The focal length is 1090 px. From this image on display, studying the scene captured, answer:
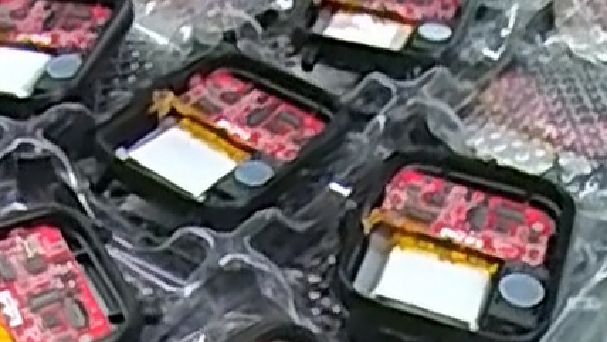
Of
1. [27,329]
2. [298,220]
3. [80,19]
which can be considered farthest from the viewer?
[80,19]

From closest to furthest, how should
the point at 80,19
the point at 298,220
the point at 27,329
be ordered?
the point at 27,329 < the point at 298,220 < the point at 80,19

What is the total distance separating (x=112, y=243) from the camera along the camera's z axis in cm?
19.7

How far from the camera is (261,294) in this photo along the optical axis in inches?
7.39

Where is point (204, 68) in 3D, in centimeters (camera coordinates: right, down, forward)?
(-2.1, -2.1, 23.1)

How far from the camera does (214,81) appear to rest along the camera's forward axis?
0.228 meters

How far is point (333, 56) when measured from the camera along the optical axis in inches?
9.50

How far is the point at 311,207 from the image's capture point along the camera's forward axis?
0.205 m

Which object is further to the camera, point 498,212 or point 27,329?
point 498,212

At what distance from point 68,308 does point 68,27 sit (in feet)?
0.268

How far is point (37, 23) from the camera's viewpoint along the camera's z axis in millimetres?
242

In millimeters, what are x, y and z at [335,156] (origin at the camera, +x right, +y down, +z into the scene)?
(6, -3, 213)

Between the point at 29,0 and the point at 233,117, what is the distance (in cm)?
6.0

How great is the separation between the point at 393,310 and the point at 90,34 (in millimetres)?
97

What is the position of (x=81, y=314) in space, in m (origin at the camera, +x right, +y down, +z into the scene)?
(-0.037, 0.024, 0.179)

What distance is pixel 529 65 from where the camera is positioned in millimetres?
250

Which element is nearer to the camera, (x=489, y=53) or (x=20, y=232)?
(x=20, y=232)

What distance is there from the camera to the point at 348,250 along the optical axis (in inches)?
7.61

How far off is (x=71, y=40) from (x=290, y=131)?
0.181 ft

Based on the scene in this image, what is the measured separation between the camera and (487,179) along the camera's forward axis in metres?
0.209

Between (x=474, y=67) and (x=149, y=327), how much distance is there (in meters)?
0.101

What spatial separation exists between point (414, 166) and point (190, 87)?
0.050 m

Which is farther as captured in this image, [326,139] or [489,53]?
[489,53]
